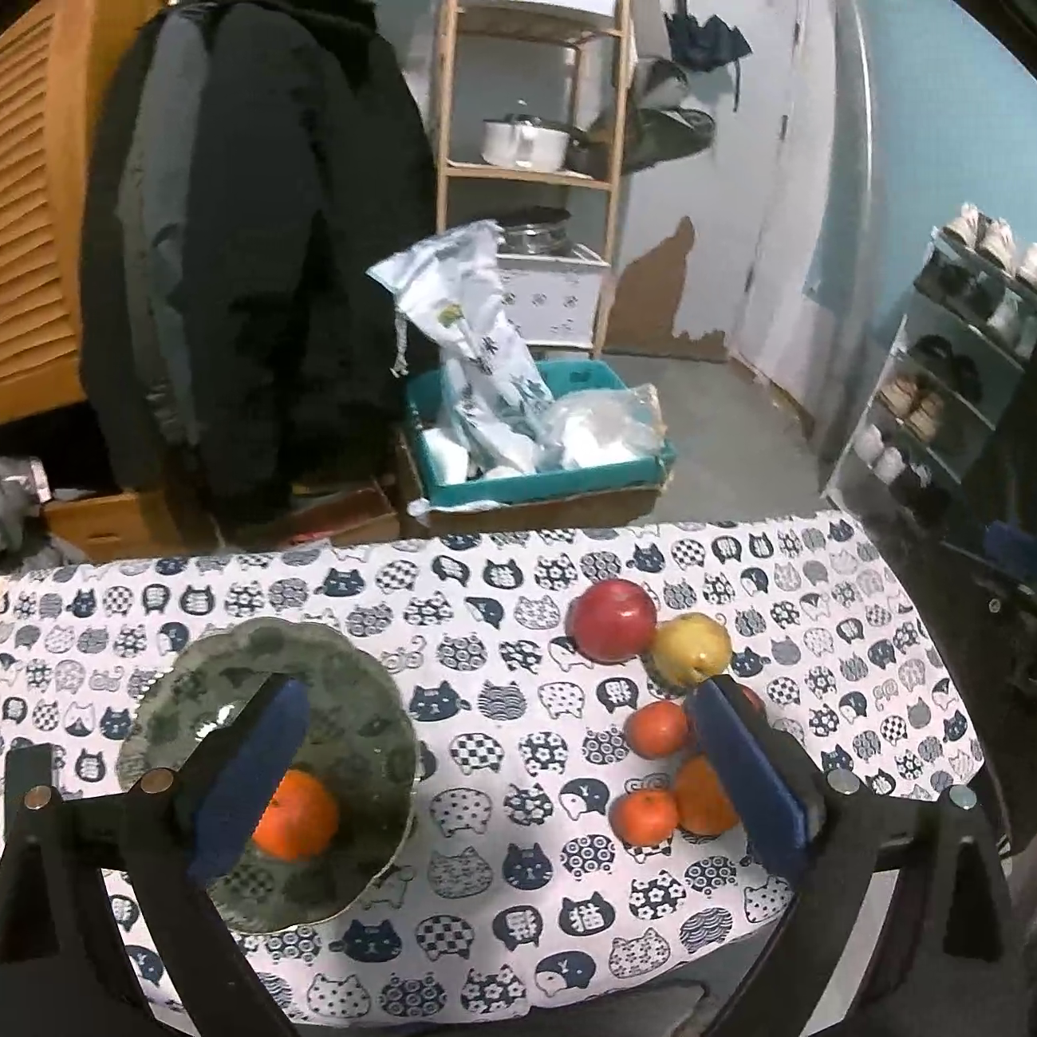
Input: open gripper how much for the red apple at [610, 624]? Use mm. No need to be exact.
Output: 74
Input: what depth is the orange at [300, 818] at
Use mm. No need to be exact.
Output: 258
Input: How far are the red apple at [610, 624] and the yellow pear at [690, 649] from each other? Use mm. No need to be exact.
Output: 70
